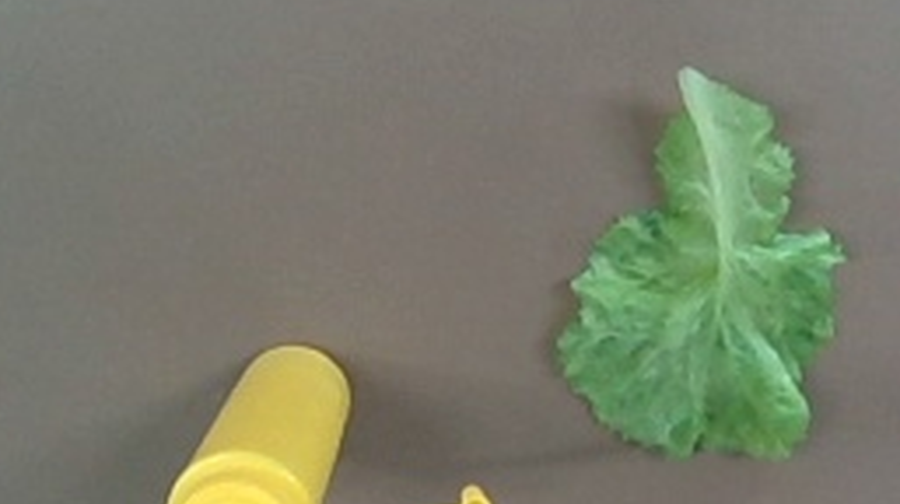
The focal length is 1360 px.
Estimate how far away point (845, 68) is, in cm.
56.4
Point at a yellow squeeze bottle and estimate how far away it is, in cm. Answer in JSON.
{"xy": [253, 488], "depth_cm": 43.1}
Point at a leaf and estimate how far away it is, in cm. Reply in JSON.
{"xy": [702, 302], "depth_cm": 56.5}
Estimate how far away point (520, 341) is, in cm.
58.1
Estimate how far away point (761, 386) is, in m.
0.572
